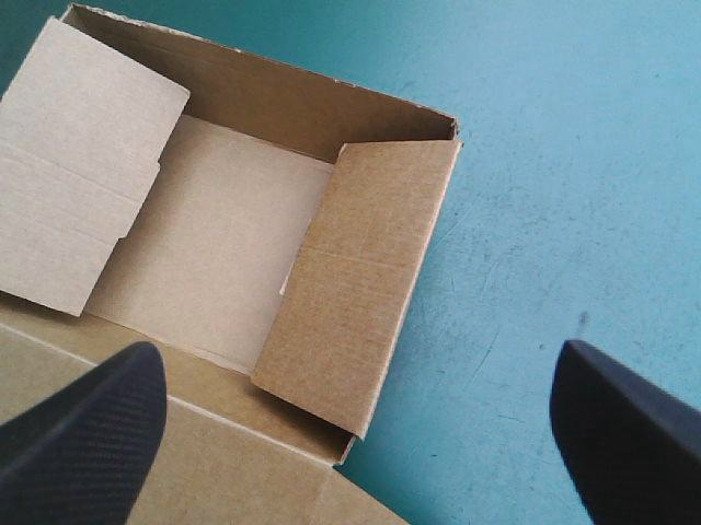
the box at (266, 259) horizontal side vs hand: left
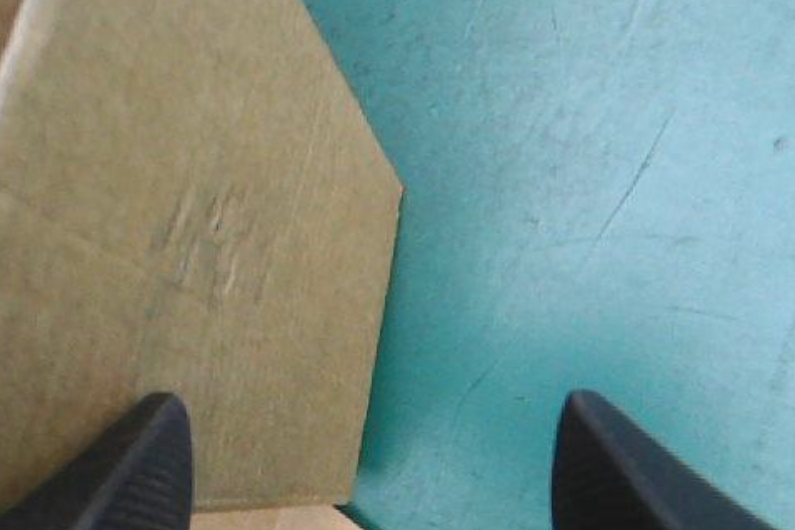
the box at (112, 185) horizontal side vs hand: left
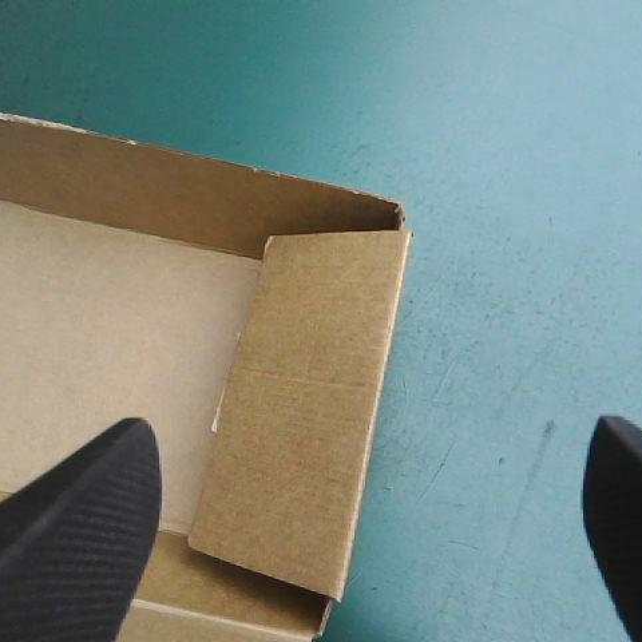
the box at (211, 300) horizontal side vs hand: left
